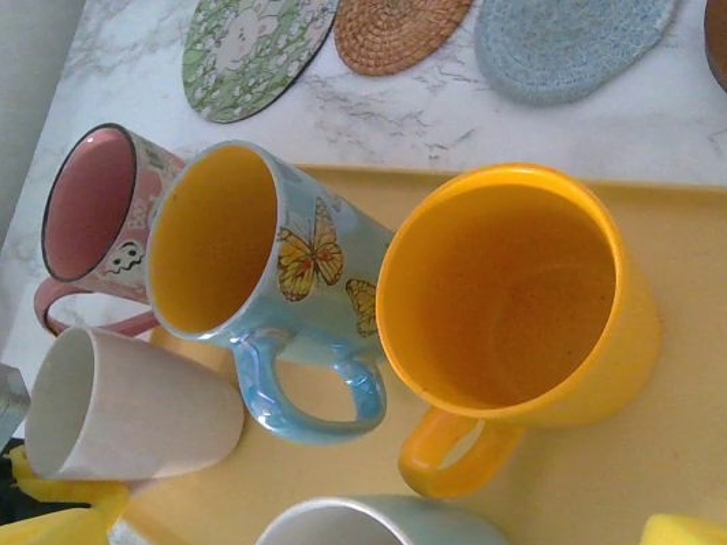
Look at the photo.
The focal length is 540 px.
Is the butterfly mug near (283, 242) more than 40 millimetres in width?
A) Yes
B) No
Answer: A)
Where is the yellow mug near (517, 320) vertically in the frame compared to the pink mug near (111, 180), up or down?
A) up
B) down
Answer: B)
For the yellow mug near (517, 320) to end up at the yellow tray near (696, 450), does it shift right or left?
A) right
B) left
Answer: A)
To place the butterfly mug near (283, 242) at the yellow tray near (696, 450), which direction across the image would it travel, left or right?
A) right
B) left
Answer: A)
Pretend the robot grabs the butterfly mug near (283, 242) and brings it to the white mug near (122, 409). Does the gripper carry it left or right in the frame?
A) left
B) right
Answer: A)
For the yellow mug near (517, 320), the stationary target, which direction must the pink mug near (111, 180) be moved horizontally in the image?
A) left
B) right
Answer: B)
